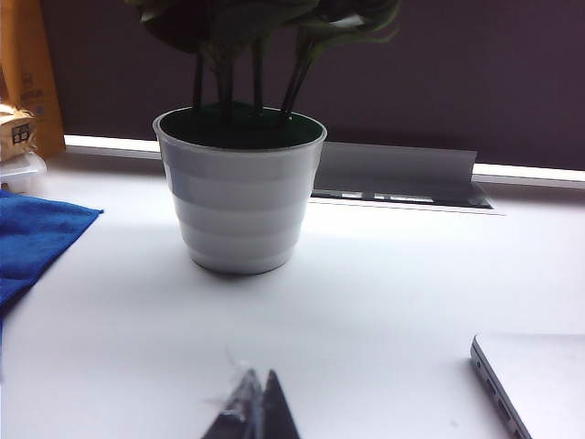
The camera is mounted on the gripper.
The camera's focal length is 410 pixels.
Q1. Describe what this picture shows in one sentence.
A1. A plant in a ribbed white pot stands on a white table, with a blue cloth to the left, a flat silver object at the lower right and a dark gripper at the bottom edge.

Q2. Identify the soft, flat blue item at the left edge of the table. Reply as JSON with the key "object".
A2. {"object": "cloth"}

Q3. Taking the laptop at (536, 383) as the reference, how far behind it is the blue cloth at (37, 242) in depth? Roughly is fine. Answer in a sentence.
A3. The blue cloth at (37, 242) is farther by 14 centimetres.

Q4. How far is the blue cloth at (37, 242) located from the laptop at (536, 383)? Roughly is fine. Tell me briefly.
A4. ~45 centimetres

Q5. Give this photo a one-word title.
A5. Houseplant

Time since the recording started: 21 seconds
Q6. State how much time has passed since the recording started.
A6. 21 seconds

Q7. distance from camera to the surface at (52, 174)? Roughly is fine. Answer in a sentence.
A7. The depth is 59 centimetres.

